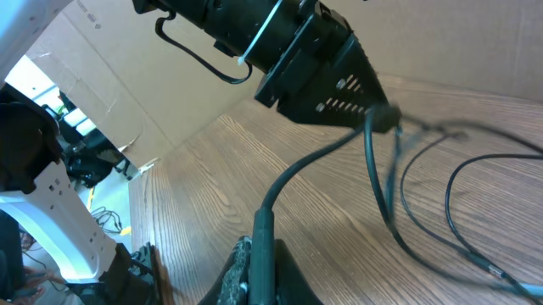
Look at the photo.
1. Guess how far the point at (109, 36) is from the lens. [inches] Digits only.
31
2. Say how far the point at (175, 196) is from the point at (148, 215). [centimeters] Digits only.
9
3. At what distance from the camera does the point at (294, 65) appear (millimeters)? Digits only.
175
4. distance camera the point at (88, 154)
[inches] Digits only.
125
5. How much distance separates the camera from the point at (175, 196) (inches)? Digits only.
30
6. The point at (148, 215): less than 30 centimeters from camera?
no
